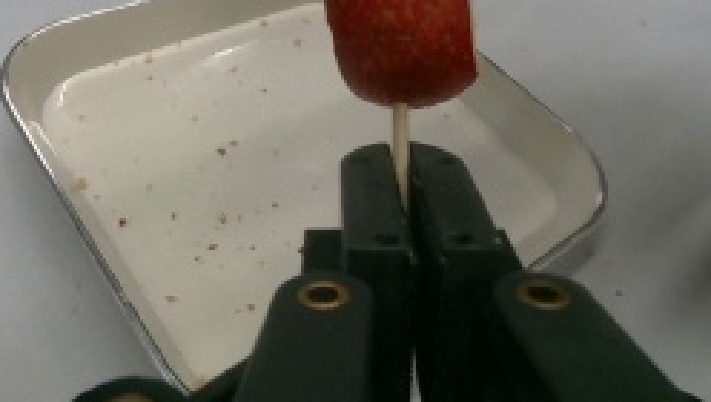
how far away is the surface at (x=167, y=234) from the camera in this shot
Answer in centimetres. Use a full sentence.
The camera is separated from the surface at (x=167, y=234) by 17.3 centimetres.
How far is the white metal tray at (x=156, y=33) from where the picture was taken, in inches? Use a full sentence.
In this image, the depth of the white metal tray at (x=156, y=33) is roughly 8.5 inches.
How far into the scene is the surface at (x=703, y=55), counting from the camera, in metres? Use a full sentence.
In camera coordinates, the surface at (x=703, y=55) has a depth of 0.294 metres.
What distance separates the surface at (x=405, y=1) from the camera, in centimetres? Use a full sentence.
From where the picture was taken, the surface at (x=405, y=1) is about 8.5 centimetres away.
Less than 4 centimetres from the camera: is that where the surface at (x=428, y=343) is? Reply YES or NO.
NO
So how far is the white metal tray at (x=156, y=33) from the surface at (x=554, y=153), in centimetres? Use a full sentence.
The distance of the white metal tray at (x=156, y=33) from the surface at (x=554, y=153) is about 14.6 centimetres.
